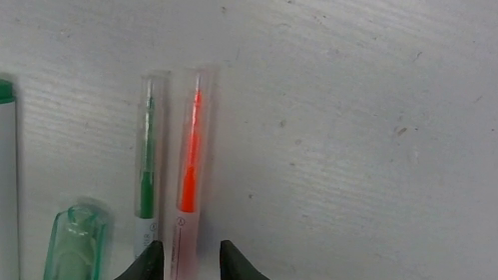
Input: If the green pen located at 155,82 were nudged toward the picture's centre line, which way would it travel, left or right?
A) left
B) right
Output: B) right
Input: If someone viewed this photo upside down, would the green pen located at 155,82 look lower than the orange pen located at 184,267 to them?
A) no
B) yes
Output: B) yes
